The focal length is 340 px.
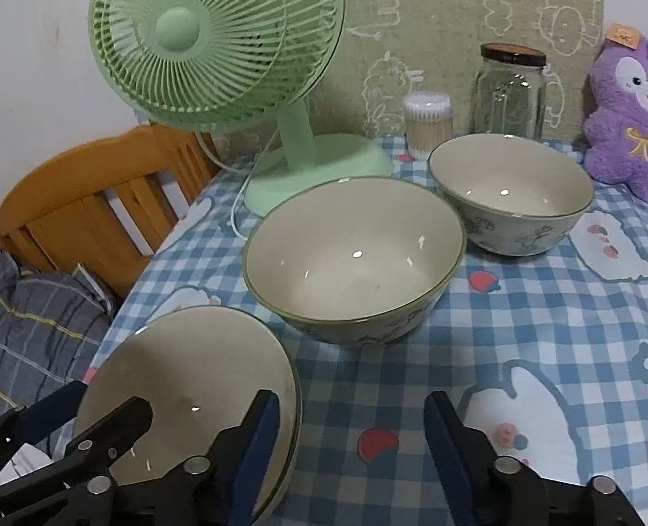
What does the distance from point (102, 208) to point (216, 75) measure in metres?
0.561

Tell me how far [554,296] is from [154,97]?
348mm

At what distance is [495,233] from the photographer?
0.202 meters

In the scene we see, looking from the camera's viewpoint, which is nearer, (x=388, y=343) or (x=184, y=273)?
(x=388, y=343)

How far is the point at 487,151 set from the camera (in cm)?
26.1

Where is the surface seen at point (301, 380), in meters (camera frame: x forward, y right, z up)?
(0.209, -0.015, -0.074)

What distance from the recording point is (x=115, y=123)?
479mm

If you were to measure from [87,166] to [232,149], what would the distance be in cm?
31.0

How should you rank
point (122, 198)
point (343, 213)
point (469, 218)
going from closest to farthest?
point (469, 218) < point (343, 213) < point (122, 198)

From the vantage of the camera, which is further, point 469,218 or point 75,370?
point 75,370

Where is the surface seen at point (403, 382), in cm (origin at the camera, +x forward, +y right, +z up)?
(19.3, 4.7, -7.1)

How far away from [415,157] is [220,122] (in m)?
0.230

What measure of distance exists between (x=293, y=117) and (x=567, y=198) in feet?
0.880

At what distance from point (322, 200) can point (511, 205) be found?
0.509 feet

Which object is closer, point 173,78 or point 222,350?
point 222,350

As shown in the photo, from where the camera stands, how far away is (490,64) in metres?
0.283

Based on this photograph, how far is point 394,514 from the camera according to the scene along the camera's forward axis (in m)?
0.136

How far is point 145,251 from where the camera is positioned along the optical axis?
710mm

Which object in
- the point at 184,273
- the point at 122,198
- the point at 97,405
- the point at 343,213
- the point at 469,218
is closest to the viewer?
the point at 97,405

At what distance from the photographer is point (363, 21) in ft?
1.126

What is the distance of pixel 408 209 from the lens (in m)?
0.219

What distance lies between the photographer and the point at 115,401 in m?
0.152

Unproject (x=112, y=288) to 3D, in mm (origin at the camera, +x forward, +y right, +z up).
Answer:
(802, -573, -48)
